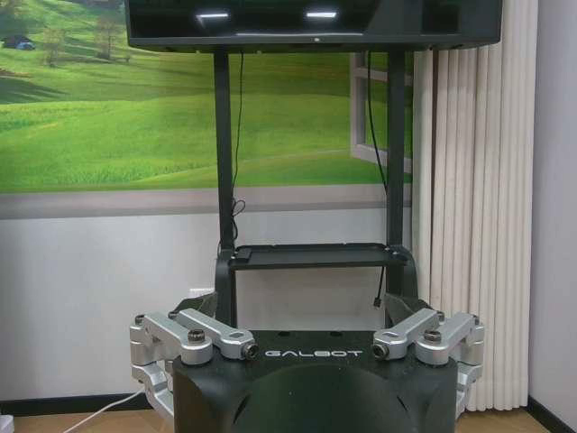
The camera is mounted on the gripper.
Question: Do you think the pleated white curtain near x=469, y=199 or the TV near x=311, y=22 is closer to the camera?
Answer: TV

Question: Range to the point at x=568, y=306? I need it in centimetres. A rough figure will do.
Answer: 101

Question: How far does the camera sit from the point at x=448, y=246? I need it in centimetres. A rough figure will do.
Answer: 109

Question: Could you work out the distance between the pleated white curtain near x=469, y=199 and the TV near x=311, y=22? I need it in centimetres. A rough figure will do.
Answer: 69

Question: I'd like the distance from the camera to the point at x=78, y=133. I need it in centimetres. A rough figure will do.
Answer: 112

Question: How much distance separates the camera from the point at x=68, y=379? I need it in centimetres. A rough figure will do.
Answer: 121

